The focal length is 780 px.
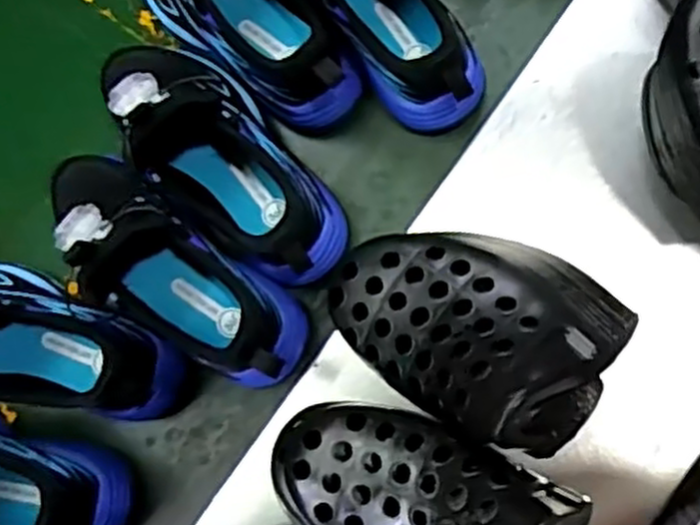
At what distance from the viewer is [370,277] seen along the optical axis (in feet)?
1.26

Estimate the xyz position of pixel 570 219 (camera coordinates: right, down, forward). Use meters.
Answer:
(0.149, -0.029, 0.515)

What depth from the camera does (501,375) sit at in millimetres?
327

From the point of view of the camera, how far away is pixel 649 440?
0.48 m

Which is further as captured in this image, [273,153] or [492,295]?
[273,153]

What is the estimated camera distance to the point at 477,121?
54.7cm

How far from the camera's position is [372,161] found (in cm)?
56.5

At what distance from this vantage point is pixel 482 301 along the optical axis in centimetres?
35.9

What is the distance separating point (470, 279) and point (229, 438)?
0.864ft

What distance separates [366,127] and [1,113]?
29.2 centimetres

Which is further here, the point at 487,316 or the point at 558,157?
the point at 558,157

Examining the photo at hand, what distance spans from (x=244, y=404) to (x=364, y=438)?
0.712 feet

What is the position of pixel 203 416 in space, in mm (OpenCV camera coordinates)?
(-101, 108, 559)

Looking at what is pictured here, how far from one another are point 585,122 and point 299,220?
205 millimetres

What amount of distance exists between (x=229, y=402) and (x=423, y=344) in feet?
0.78

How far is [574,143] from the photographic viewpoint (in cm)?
51.7

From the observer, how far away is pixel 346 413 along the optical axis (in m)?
0.36

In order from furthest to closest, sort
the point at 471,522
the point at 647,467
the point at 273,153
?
the point at 273,153 > the point at 647,467 > the point at 471,522

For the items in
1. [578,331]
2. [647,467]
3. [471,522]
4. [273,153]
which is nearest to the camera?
[471,522]

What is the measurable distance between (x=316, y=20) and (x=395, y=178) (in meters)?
0.12

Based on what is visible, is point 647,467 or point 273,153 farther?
point 273,153

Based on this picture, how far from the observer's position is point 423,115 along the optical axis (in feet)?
1.73

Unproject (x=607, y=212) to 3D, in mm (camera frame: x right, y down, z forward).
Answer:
(173, -34, 511)
